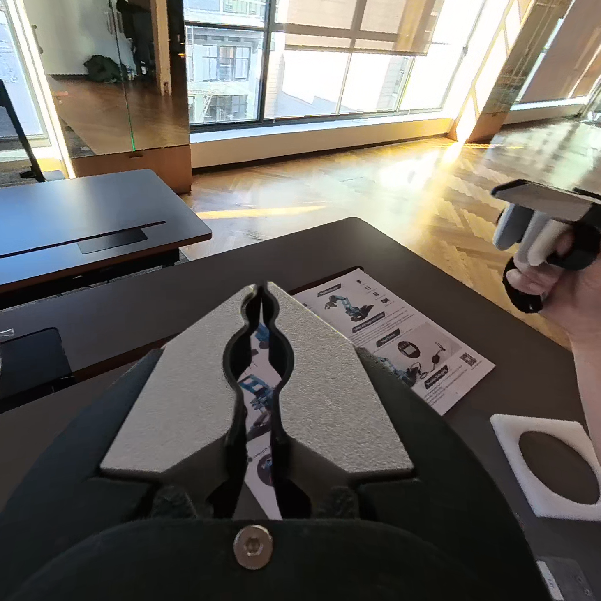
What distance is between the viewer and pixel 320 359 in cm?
9.2

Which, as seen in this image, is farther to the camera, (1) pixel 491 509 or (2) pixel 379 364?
(2) pixel 379 364

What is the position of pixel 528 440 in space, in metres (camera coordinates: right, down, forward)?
(0.288, 0.181, 0.452)

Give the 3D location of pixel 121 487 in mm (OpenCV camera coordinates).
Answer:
(-34, 35, 57)

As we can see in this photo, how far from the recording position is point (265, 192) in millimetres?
3377

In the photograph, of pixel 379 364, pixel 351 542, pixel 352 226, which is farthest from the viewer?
pixel 352 226

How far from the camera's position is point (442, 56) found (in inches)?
204.31

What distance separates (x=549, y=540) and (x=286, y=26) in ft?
14.251

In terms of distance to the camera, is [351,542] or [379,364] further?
[379,364]

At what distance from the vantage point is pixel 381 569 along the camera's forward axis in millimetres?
47

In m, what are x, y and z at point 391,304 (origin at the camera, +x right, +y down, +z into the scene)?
(0.158, 0.008, 0.616)

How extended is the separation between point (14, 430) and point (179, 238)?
113.5 centimetres

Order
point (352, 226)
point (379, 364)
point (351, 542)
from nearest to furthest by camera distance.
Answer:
point (351, 542) → point (379, 364) → point (352, 226)

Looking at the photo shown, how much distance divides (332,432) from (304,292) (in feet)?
1.714

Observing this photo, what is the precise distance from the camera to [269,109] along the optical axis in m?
3.868

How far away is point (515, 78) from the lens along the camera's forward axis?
554.9 centimetres

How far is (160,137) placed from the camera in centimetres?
261.4

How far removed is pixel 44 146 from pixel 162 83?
1.194m

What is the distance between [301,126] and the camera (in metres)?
4.107

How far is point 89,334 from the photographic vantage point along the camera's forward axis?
44.2 centimetres

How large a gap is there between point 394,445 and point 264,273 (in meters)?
0.562

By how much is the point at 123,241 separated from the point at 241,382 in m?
1.120
